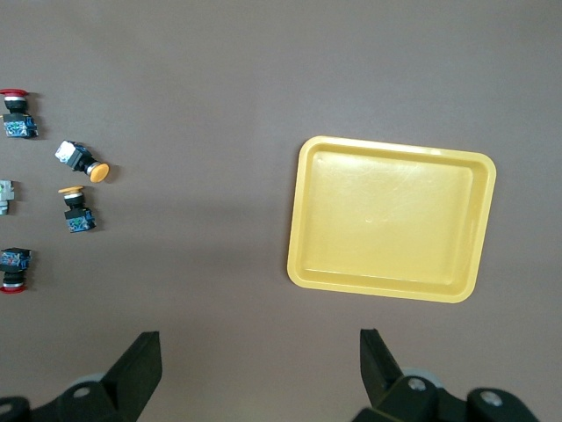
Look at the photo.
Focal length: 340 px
Prompt: what depth is the yellow tray @ [391, 218] at
Use metres. A rough figure will do.
Response: It's 0.61 metres away.

Prompt: distance from the spot at pixel [162, 76] to the yellow tray @ [391, 218] (metres)? A rough figure will do.
Response: Roughly 0.47 metres in a straight line.

Prompt: Could you estimate how far the spot at pixel [522, 338] is from the camera (metres)? A rough figure will do.
Response: Looks like 0.63 metres.

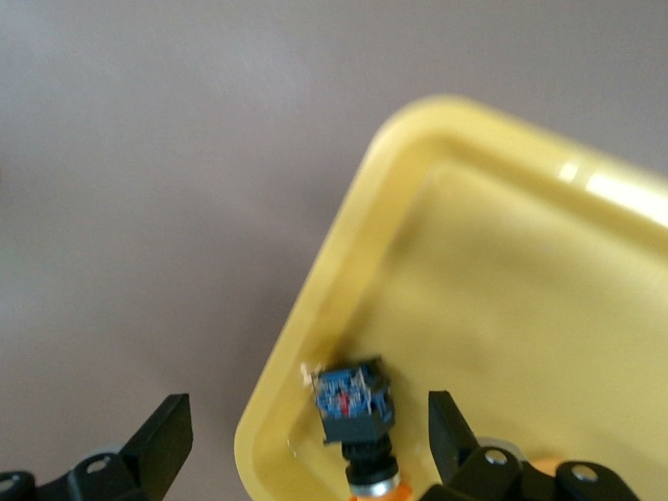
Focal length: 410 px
Prompt: what depth is the orange button @ [358, 412] at
Use metres. A rough figure will do.
Response: It's 0.22 metres away.

Prompt: distance from the spot at pixel [204, 403] to the orange button @ [358, 412] (metres)? A rough figure will do.
Response: Roughly 0.15 metres in a straight line.

Prompt: Could you estimate how far the spot at pixel [510, 331] is from the camera (metres)? A rough figure will do.
Response: Looks like 0.20 metres.

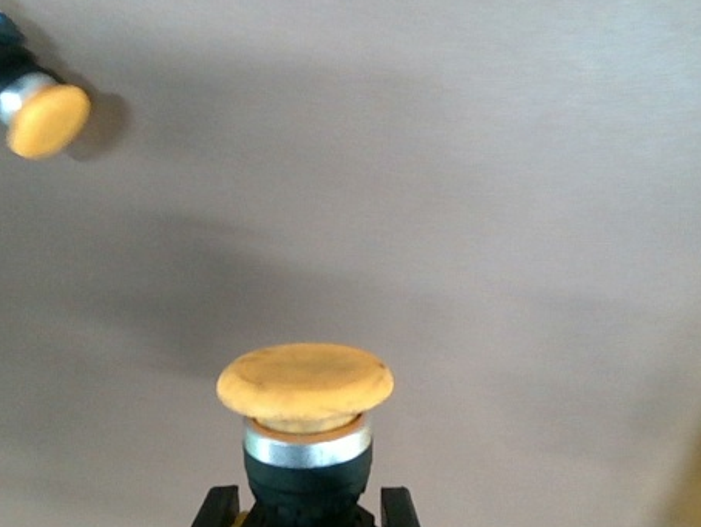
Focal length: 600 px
Prompt: what depth is the yellow button @ [303, 397] at
Use metres. A rough figure will do.
Response: It's 0.12 metres away.

Prompt: distance from the spot at pixel [485, 138] to the yellow button @ [303, 397] (metres)? A rough figure will do.
Response: Roughly 0.18 metres in a straight line.

Prompt: Could you estimate how far the spot at pixel [485, 138] is from the camera (metres)? A rough figure will do.
Response: Looks like 0.26 metres.

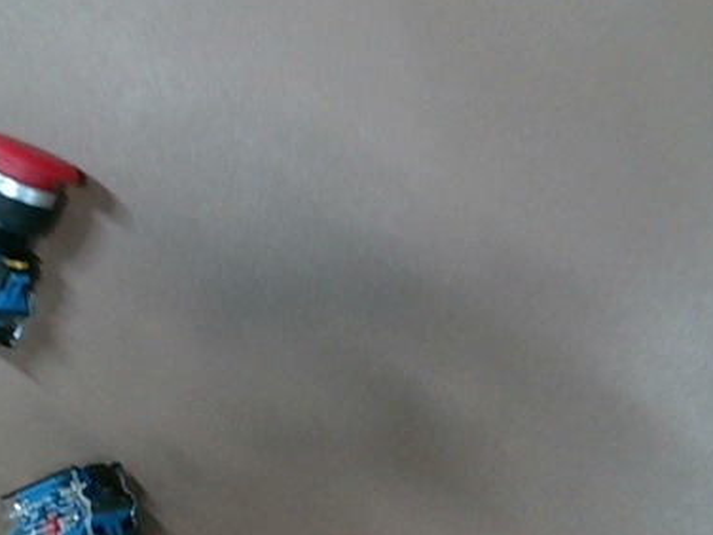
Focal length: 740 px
Prompt: what depth is the spot at pixel [438, 454] at
Use metres. A rough figure will do.
Response: It's 0.23 metres away.

Prompt: distance from the spot at pixel [300, 128] to the spot at pixel [438, 454] (metres)? A rough figure will do.
Response: Roughly 0.12 metres in a straight line.

Prompt: Could you estimate how far the spot at pixel [300, 128] is from the camera (metres)? A rough figure will do.
Response: Looks like 0.26 metres.

